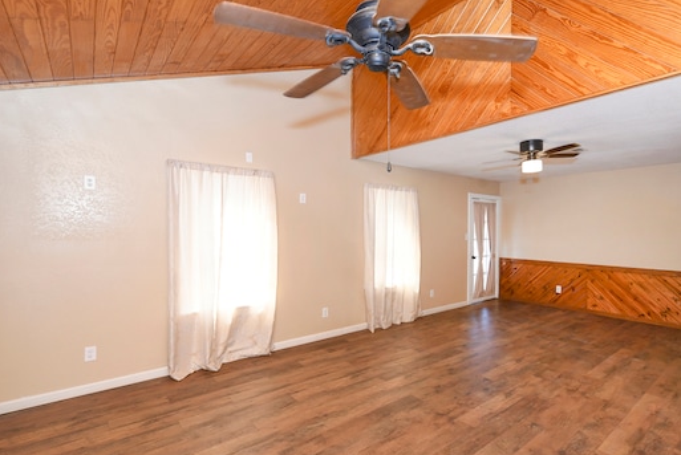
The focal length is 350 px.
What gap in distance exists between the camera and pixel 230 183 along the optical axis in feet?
12.5

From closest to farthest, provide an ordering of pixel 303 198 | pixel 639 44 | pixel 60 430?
pixel 639 44 < pixel 60 430 < pixel 303 198

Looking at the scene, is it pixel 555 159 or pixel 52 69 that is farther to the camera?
pixel 555 159

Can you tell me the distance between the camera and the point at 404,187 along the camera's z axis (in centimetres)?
523

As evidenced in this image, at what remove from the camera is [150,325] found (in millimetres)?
3446

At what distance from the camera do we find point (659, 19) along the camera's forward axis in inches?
77.6

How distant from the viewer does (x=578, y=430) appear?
2297 millimetres

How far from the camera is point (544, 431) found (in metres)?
2.30

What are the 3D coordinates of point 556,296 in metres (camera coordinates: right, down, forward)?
(3.92, 1.25, 5.94)

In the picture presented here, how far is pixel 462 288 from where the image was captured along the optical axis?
6.12m

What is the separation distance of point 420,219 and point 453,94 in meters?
2.50

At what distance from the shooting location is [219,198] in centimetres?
372

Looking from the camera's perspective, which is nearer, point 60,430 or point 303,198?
point 60,430

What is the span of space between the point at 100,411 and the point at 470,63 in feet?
13.8

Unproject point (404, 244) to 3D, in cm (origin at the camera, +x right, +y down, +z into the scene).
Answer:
(98, 26, 517)

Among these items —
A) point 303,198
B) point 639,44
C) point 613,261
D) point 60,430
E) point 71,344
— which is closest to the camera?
point 639,44

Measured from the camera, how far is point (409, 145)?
12.6 feet

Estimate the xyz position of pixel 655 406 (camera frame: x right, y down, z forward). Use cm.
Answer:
(252, 143, 255)

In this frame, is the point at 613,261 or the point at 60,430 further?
the point at 613,261

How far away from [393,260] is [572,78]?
3.22 metres

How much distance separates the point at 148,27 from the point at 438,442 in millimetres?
3461

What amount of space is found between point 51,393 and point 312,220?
2.84m

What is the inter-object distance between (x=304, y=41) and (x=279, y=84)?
0.83 m
